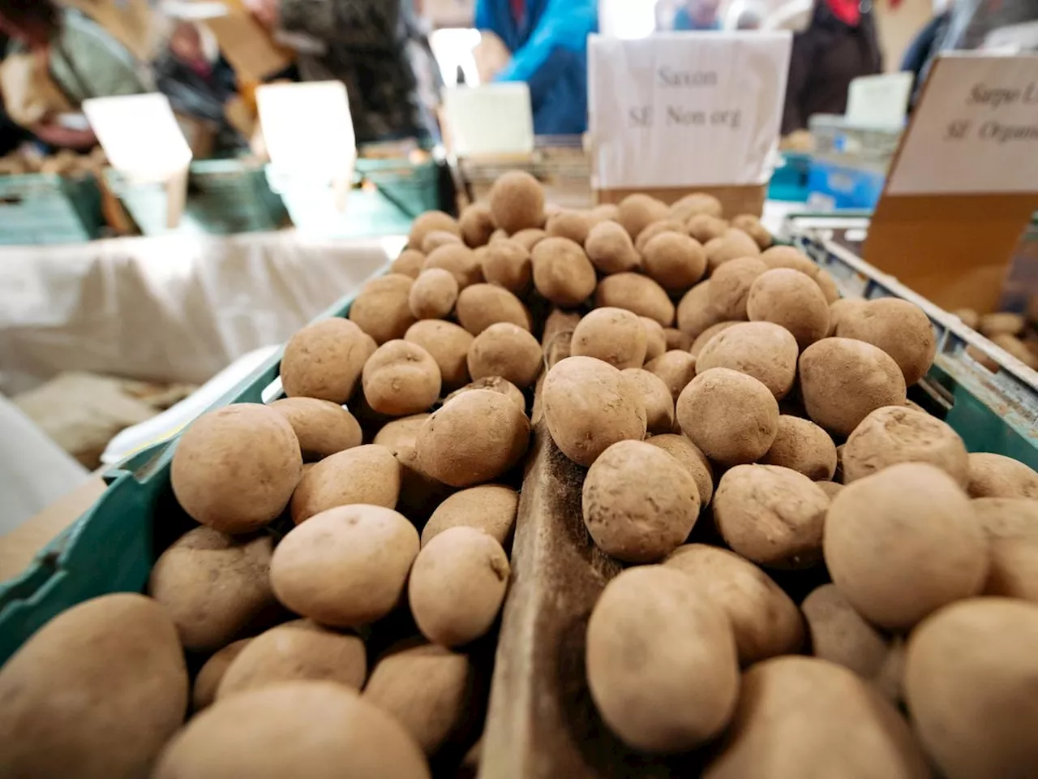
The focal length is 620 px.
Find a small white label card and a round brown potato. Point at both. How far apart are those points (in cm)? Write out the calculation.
Small white label card: pixel (685, 108), depth ≈ 58.1 cm
Round brown potato: pixel (662, 660), depth ≈ 21.0 cm
Difference across the image ≈ 37.2 cm
Depth difference = 58.1 − 21.0 = 37.1 cm
Distance = √(difference across the image² + depth difference²) = √(37.2² + 37.1²) = 52.5 cm
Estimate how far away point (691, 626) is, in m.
0.216
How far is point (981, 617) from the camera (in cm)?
20.2
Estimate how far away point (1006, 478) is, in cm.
28.1
